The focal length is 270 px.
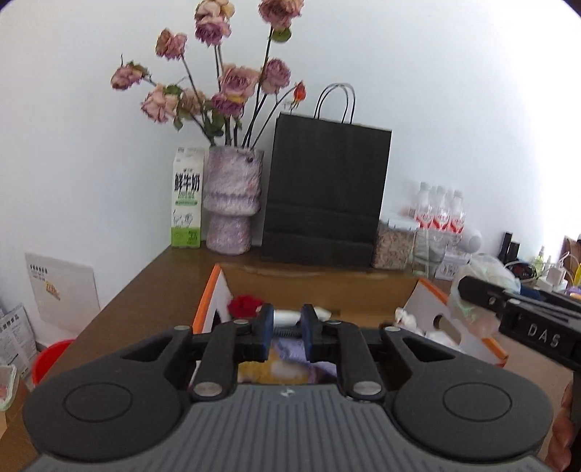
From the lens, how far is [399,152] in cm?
65.4

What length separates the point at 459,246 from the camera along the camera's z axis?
0.689 meters

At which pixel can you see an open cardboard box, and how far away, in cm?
[214, 298], 31.0 cm

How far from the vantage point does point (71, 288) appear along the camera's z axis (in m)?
0.759

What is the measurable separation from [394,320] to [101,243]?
32.90 inches

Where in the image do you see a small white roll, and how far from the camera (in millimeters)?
(285, 317), 269 millimeters

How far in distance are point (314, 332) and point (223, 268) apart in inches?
11.64

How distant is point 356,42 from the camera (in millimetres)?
559

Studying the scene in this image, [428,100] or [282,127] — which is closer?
[282,127]

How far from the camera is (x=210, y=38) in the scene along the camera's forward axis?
0.355 meters

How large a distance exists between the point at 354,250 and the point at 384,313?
8.20 inches

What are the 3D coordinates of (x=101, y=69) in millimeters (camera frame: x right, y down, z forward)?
(-565, -524, 545)

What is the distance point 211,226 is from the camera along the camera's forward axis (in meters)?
0.612

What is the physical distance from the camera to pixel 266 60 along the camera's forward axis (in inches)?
16.18

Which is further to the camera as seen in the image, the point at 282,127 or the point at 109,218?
the point at 109,218

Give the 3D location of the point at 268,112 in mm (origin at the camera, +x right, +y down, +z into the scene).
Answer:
(-47, -317, 608)

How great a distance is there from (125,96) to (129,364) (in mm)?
806

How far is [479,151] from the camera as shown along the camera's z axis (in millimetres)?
649

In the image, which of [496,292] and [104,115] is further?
[104,115]
